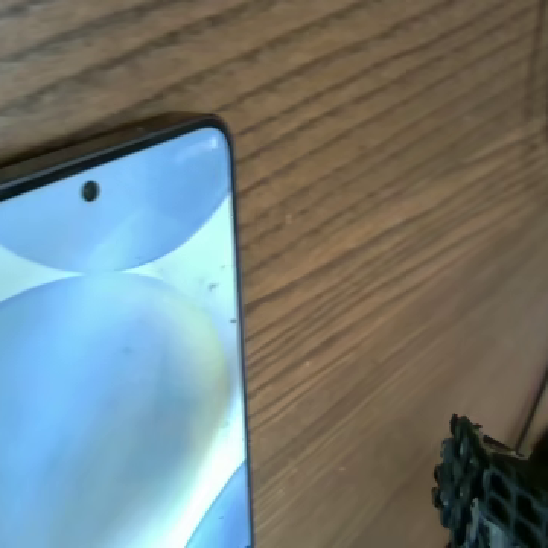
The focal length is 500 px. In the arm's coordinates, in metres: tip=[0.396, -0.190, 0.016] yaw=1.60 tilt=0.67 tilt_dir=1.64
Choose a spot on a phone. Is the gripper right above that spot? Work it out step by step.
Phone: pixel (34, 305)
Going straight down, the gripper lands at: (152, 397)
Offset right in the image ≈ -0.022 m
Offset up in the image ≈ 0.030 m
Image right, in the arm's axes = (cos(yaw), sin(yaw)) = (cos(1.60), sin(1.60)) = (-0.029, 1.000)
Image up, in the arm's axes = (-sin(yaw), cos(yaw)) = (-1.000, -0.029)
Move = offset right × image right + offset up × image up = -0.022 × (-0.029, 1.000) + 0.030 × (-1.000, -0.029) = (-0.029, -0.023) m
Target = tip + move = (0.396, -0.190) + (-0.029, -0.023) = (0.367, -0.213) m
Distance to move = √((-0.029)² + (-0.023)²) = 0.037 m
Lined up (within 0.02 m)? 0.037 ≥ 0.02, so no
